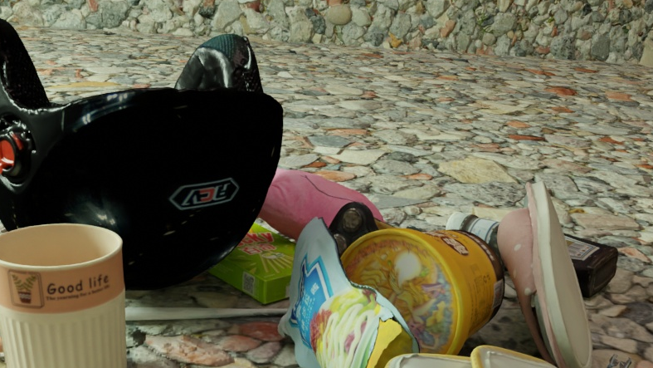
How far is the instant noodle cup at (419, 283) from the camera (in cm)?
62.9
